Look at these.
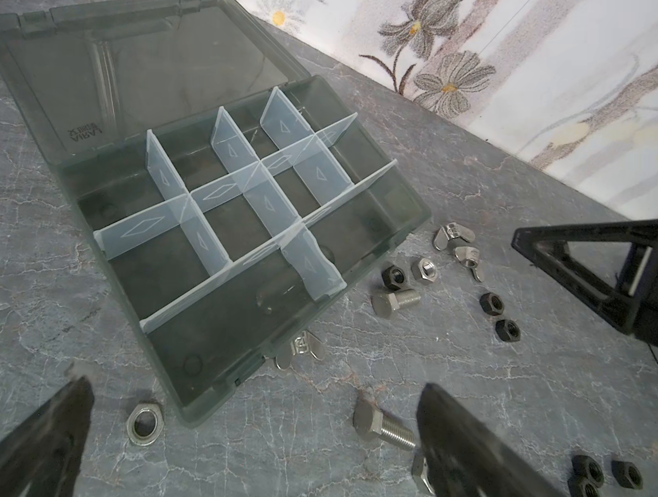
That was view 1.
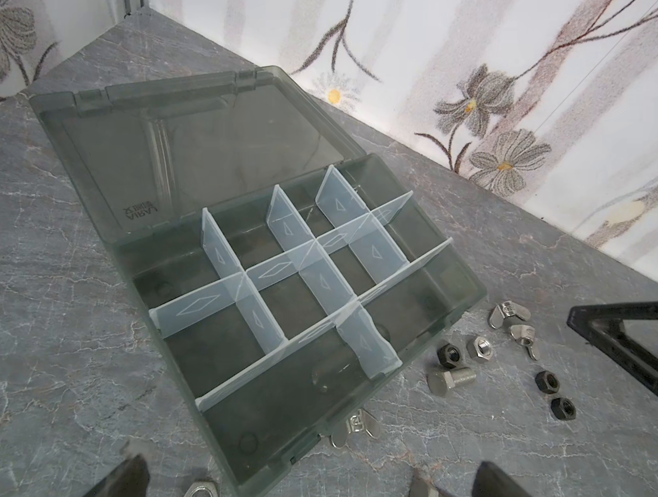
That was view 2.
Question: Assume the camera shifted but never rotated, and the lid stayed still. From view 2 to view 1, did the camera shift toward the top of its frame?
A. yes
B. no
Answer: B.

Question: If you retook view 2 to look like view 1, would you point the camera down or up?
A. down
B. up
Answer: A.

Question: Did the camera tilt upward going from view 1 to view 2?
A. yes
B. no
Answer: A.

